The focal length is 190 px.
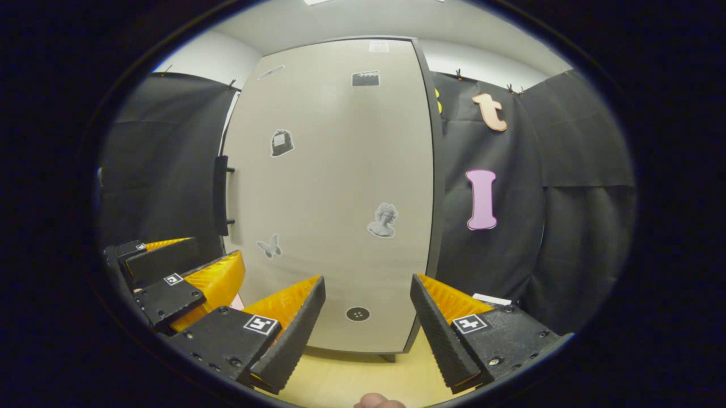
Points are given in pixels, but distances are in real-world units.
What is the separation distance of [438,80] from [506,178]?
0.753 meters

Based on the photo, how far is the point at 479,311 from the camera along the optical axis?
76 millimetres

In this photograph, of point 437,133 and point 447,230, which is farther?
point 447,230

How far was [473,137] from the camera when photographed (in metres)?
0.738

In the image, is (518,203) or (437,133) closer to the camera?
(437,133)

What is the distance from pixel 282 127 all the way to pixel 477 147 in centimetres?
87.5

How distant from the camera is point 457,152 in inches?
29.96

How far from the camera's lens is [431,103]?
22.7cm

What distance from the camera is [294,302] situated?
10.0 centimetres

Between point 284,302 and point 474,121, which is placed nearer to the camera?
point 284,302

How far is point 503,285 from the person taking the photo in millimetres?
671

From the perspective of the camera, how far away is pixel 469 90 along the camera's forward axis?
72.1cm

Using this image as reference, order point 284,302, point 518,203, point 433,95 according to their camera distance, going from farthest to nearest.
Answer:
point 518,203 > point 433,95 > point 284,302

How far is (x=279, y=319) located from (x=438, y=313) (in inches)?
3.59

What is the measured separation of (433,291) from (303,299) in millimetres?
93

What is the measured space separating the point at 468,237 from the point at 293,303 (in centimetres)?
82.2

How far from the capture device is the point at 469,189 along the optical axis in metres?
0.738

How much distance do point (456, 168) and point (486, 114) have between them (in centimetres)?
44.5

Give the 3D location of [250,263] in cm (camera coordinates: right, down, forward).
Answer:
(-20.5, 11.2, 26.7)

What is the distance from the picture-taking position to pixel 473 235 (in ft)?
2.375

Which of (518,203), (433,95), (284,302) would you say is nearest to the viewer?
(284,302)

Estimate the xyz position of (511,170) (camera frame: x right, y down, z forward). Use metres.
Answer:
(0.746, -0.221, 0.680)

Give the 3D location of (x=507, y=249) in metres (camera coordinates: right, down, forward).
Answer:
(0.712, 0.227, 0.678)
